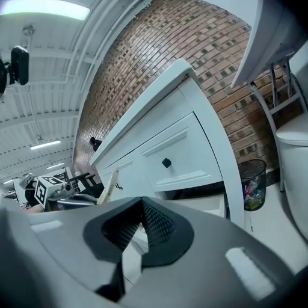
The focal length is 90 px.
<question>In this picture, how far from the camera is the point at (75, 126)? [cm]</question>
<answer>270.6 centimeters.</answer>
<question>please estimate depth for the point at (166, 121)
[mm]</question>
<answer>296 millimeters.</answer>
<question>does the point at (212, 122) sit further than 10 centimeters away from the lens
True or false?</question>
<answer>True.</answer>
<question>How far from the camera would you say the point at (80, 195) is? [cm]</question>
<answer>20.2 centimeters.</answer>
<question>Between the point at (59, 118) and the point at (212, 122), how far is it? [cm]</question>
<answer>363.5 centimeters.</answer>
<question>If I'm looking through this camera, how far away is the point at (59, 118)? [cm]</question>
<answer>185.6 centimeters.</answer>
